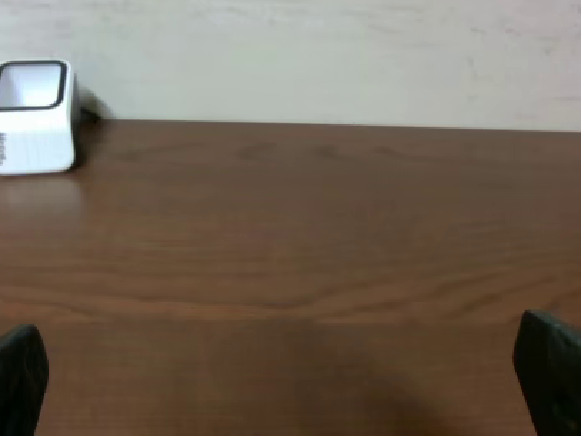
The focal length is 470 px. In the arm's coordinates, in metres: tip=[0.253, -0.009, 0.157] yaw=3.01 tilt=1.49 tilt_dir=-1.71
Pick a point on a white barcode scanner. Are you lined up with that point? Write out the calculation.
White barcode scanner: pixel (27, 116)
Spot straight below the gripper: below the picture
Offset right in the picture ≈ -0.240 m
Offset up in the picture ≈ 0.363 m
Picture right, in the arm's axes = (cos(yaw), sin(yaw)) = (cos(3.01), sin(3.01)) = (-0.991, 0.131)
Picture up, in the arm's axes = (-sin(yaw), cos(yaw)) = (-0.131, -0.991)
Move = offset right × picture right + offset up × picture up = -0.240 × (-0.991, 0.131) + 0.363 × (-0.131, -0.991) = (0.190, -0.391) m
Target = tip + move = (0.253, -0.009) + (0.190, -0.391) = (0.443, -0.400) m
Length of the move = √(0.190² + (-0.391)²) = 0.435 m
Lined up (within 0.02 m)? 0.435 ≥ 0.02, so no
